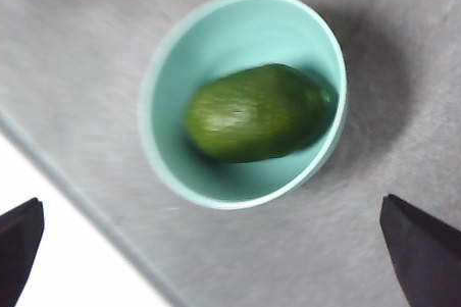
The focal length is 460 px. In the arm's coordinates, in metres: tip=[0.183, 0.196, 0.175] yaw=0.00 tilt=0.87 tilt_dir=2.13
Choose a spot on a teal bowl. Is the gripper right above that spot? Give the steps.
Teal bowl: pixel (252, 28)
Where the gripper would land: (363, 238)
Error right in the image: about -0.045 m
Error up in the image: about 0.121 m
Image right, in the arm's axes = (cos(yaw), sin(yaw)) = (cos(0.00), sin(0.00)) = (1.000, 0.000)
Image up, in the arm's axes = (-sin(yaw), cos(yaw)) = (0.000, 1.000)
Move = error right * image right + error up * image up = -0.045 * (1.000, 0.000) + 0.121 * (0.000, 1.000) = (-0.045, 0.121) m
Goal = tip + move = (0.183, 0.196) + (-0.045, 0.121) = (0.138, 0.317) m
Length of the move = sqrt((-0.045)^2 + 0.121^2) = 0.129 m
Lined up (within 0.02 m)? 0.129 >= 0.02, so no
